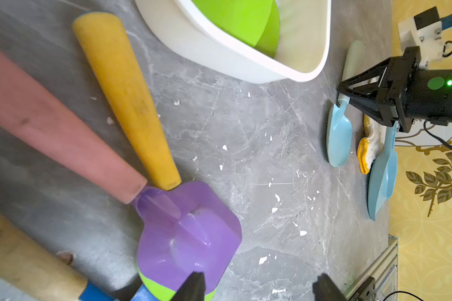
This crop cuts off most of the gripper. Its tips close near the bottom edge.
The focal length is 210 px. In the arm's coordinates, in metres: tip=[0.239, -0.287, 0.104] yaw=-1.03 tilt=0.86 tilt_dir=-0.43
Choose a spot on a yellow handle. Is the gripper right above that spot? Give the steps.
Yellow handle: at (98, 28)
Where the gripper would land: (186, 243)
Error right in the picture ~ -0.046 m
Error up in the picture ~ 0.118 m
Picture right, in the arm's axes = (cos(yaw), sin(yaw)) = (cos(-1.03), sin(-1.03)) = (0.515, -0.857)
Picture up, in the arm's axes = (-sin(yaw), cos(yaw)) = (0.857, 0.515)
Move = error right * picture right + error up * picture up = -0.046 * (0.515, -0.857) + 0.118 * (0.857, 0.515) = (0.077, 0.100) m
New position = tip + move = (0.239, -0.287) + (0.077, 0.100) = (0.316, -0.187) m
Length of the move = sqrt(0.077**2 + 0.100**2) = 0.126 m
Lined up (within 0.02 m)? 0.126 >= 0.02, so no
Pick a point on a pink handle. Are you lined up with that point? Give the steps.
Pink handle: at (57, 130)
Where the gripper would land: (186, 243)
Error right in the picture ~ -0.062 m
Error up in the picture ~ 0.065 m
Picture right, in the arm's axes = (cos(yaw), sin(yaw)) = (cos(-1.03), sin(-1.03)) = (0.515, -0.857)
Picture up, in the arm's axes = (-sin(yaw), cos(yaw)) = (0.857, 0.515)
Move = error right * picture right + error up * picture up = -0.062 * (0.515, -0.857) + 0.065 * (0.857, 0.515) = (0.024, 0.087) m
New position = tip + move = (0.239, -0.287) + (0.024, 0.087) = (0.263, -0.200) m
Length of the move = sqrt(0.024**2 + 0.087**2) = 0.090 m
Lined up (within 0.02 m)? 0.090 >= 0.02, so no
